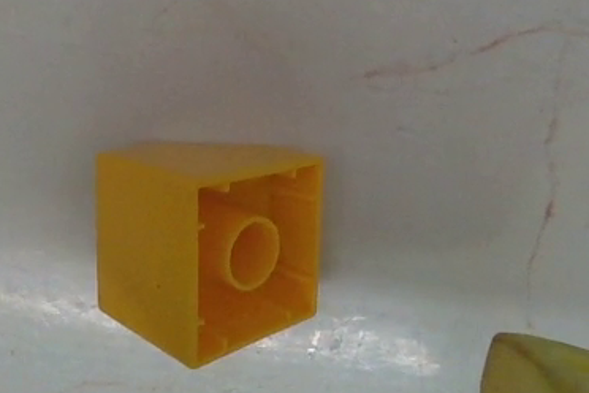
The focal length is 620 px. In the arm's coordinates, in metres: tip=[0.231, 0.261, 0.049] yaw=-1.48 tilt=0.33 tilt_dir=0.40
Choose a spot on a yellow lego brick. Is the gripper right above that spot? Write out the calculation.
Yellow lego brick: pixel (206, 227)
Where the gripper would land: (224, 332)
Error right in the picture: about -0.003 m
Error up in the picture: about 0.017 m
Picture right, in the arm's axes = (cos(yaw), sin(yaw)) = (cos(-1.48), sin(-1.48)) = (0.091, -0.996)
Picture up, in the arm's axes = (-sin(yaw), cos(yaw)) = (0.996, 0.091)
Move = error right * picture right + error up * picture up = -0.003 * (0.091, -0.996) + 0.017 * (0.996, 0.091) = (0.017, 0.005) m
Target = tip + move = (0.231, 0.261) + (0.017, 0.005) = (0.248, 0.266) m
Length of the move = sqrt(0.017^2 + 0.005^2) = 0.018 m
Lined up (within 0.02 m)? 0.018 < 0.02, so yes
